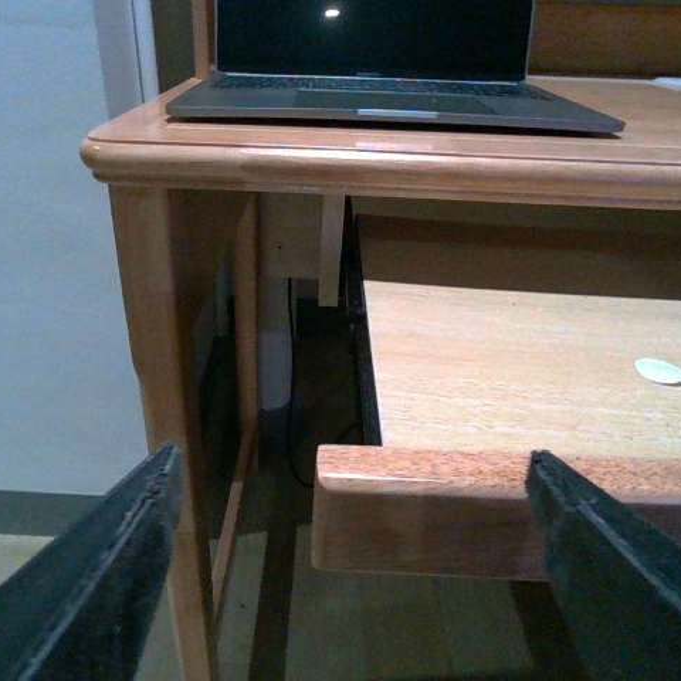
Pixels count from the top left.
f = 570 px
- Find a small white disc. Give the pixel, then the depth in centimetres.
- (661, 372), 27.5 centimeters
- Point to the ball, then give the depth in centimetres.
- no ball in this image
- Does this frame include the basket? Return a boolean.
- false
